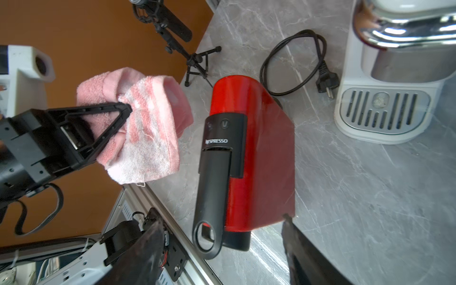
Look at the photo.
[request] Would you be wrong to say the black plug is in neither the centre nor the right of the picture?
[reply] yes
[request] Hooking the black plug and towing it rightward across the picture would take it which way, toward the centre or away from the centre?
[reply] away from the centre
